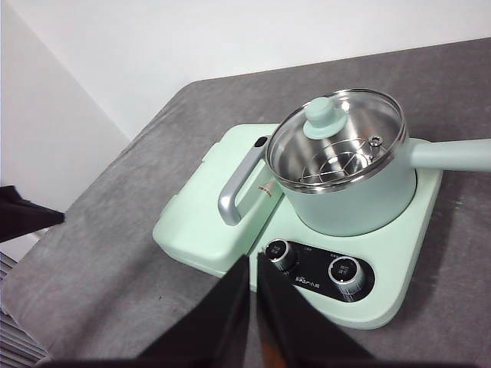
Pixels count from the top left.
With the gripper as reference, the lid sits to the right.
Projected onto the approach axis, the distance from the fingertips to the pot handle @ [229, 212] comes to 0.288 m.
The lateral move that lines the hand up with the pot handle @ [229, 212] is 0.029 m to the left.
Measured along the approach axis, the fingertips are short of the lid by 0.271 m.
